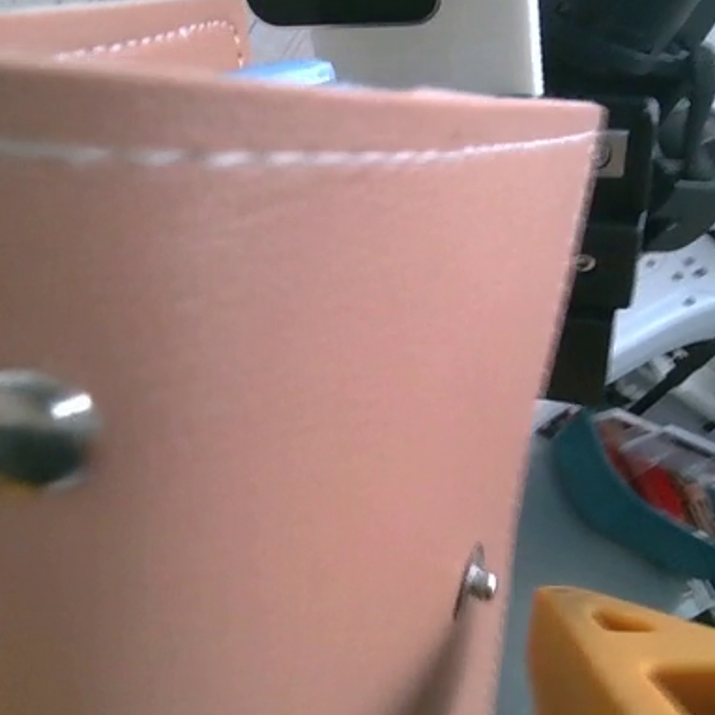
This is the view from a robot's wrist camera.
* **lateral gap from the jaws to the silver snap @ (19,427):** 17 millimeters left
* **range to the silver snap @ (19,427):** 40 millimeters
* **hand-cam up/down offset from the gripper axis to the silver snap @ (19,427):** 51 millimeters up
